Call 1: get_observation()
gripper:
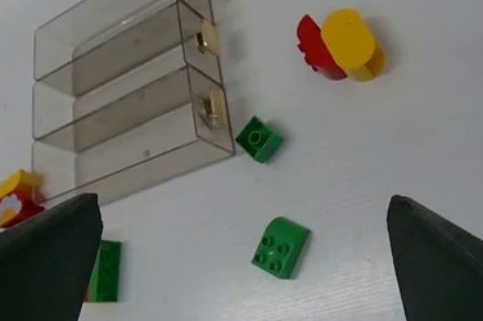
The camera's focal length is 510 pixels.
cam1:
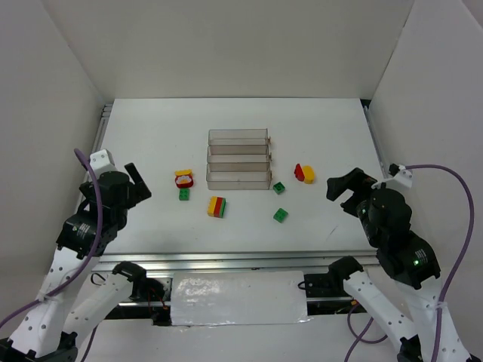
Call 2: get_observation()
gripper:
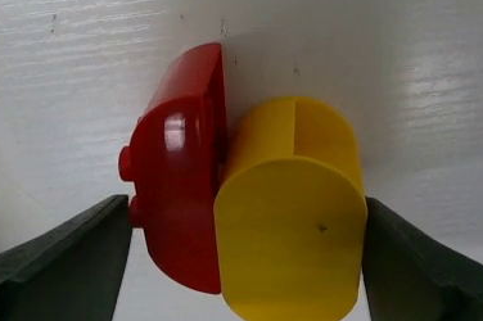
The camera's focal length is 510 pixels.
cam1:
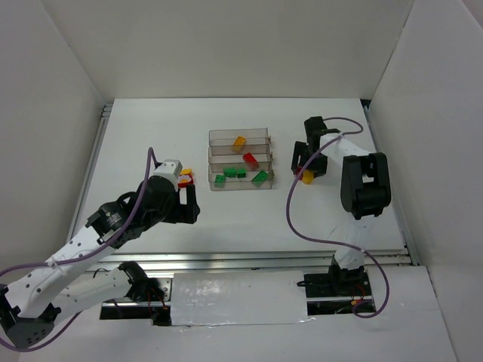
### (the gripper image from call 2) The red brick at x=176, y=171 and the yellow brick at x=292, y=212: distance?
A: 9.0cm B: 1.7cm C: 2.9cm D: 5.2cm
C

